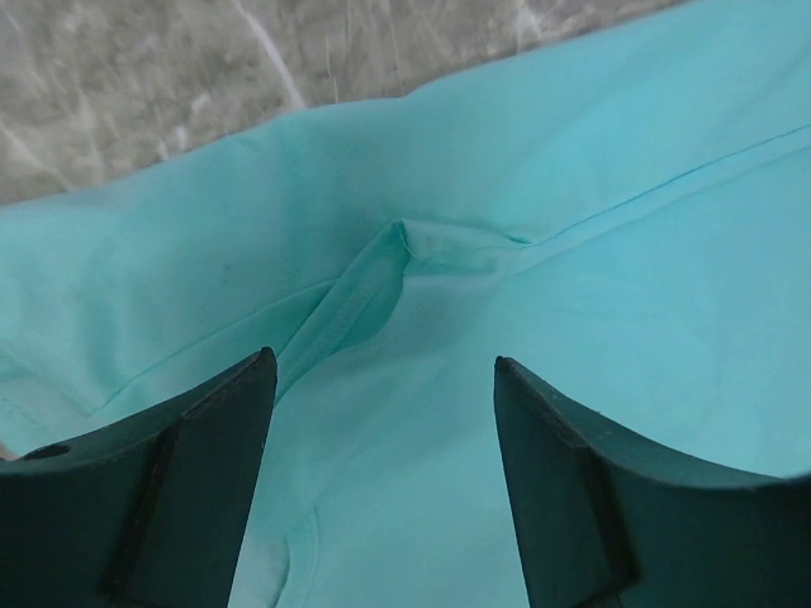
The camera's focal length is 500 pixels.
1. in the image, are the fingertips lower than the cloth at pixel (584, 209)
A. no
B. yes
B
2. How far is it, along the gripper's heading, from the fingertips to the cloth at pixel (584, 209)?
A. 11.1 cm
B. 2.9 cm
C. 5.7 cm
A
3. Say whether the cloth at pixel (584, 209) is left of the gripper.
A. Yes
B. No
B
